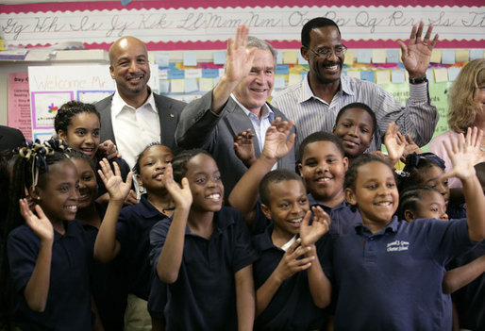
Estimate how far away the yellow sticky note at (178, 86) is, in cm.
487.9
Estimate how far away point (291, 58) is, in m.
4.797
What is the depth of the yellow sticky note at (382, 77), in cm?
478.9
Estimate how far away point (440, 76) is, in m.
4.797
